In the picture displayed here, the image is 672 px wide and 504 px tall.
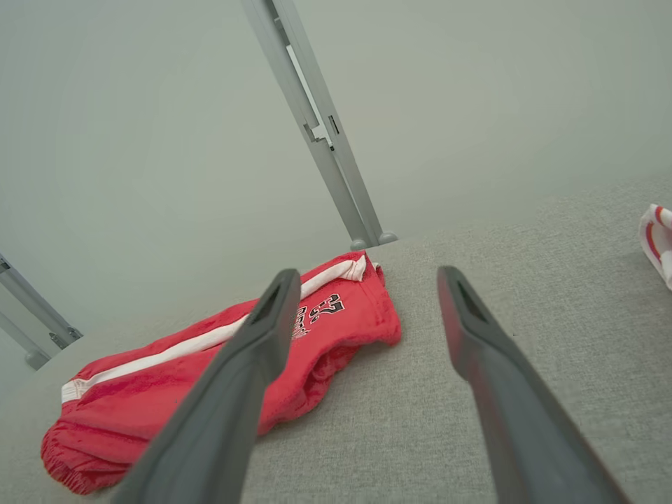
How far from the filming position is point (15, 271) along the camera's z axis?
1.032 meters

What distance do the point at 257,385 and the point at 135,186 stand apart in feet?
2.832

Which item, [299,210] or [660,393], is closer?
[660,393]

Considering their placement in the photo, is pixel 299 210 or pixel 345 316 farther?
pixel 299 210

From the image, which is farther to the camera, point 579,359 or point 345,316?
point 345,316

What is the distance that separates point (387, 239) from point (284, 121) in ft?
1.033

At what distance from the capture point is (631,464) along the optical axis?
0.489ft

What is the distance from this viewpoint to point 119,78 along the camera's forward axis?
67.8 cm

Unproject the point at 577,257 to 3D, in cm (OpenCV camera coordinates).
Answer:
(19.8, 0.4, 27.0)

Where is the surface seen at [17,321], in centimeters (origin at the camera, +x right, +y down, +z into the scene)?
(-91.7, 20.1, 101.4)

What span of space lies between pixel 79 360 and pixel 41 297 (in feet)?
2.503

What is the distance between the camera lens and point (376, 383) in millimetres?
246

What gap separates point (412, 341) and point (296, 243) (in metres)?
0.565

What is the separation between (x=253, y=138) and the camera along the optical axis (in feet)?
2.272

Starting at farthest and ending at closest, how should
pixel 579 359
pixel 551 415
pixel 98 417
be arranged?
pixel 98 417, pixel 579 359, pixel 551 415

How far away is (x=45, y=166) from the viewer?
32.18 inches

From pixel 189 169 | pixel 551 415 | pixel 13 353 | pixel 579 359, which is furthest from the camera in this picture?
pixel 13 353

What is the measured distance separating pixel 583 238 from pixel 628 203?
0.072 metres

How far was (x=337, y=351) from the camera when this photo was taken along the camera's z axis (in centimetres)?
26.3

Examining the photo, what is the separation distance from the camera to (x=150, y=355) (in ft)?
1.119

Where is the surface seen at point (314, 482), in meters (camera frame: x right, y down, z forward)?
(-0.013, 0.139, 0.208)

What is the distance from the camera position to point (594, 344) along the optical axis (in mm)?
202

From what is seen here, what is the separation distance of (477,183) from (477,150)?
0.064 meters
